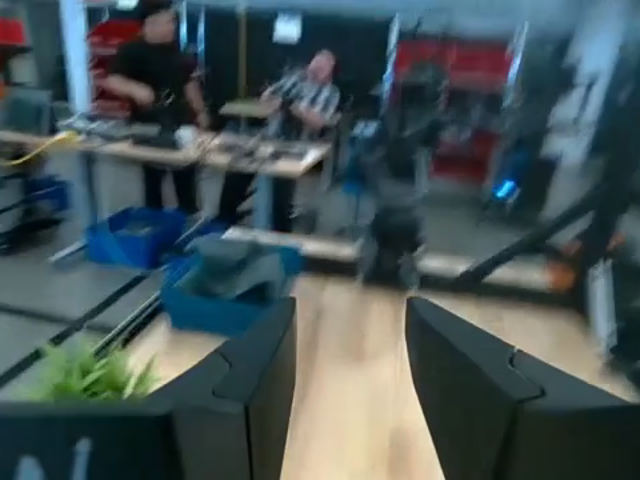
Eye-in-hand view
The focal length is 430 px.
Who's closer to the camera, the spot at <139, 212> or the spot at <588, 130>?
the spot at <139, 212>
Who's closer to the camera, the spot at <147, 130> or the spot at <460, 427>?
the spot at <460, 427>
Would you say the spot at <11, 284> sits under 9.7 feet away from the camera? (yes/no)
yes
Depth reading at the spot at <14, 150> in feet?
8.1 feet
